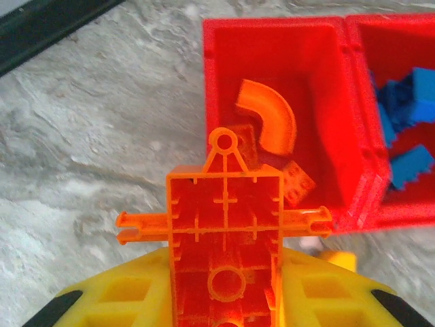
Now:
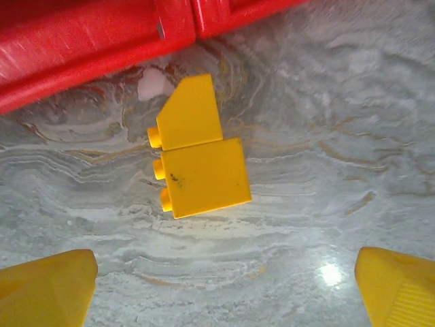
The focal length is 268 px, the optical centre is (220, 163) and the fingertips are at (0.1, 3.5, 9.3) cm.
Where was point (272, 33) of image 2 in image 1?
[388, 231]
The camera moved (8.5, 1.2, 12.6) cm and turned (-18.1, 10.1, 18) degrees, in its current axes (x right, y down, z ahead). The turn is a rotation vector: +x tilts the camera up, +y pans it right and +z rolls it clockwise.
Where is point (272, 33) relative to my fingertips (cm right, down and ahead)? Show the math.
Match in image 1: (388, 231)
Lens distortion: small
With the camera's turn undone = (388, 231) rotated by (18.1, -10.1, -18) degrees = (327, 101)
Disparity in y = 101 - 33 = 68 px
Pixels from centre = 101 - 163 = -62 px
Depth = (focal length · move down - pixels from centre · move ahead) / disparity = (268 · 1.2 - (-62) · 12.6) / 68 = (321.6 - (-781.2)) / 68 = 1102.8 / 68 = 16.2 cm
Right of the camera ≈ 3.2 cm
Down from the camera ≈ -8.0 cm
From the fingertips = (right, down, depth) - fingertips = (3.2, -8.0, 16.2) - (0.1, 3.5, 9.3) = (3.1, -11.5, 6.9) cm
Between the fingers? no
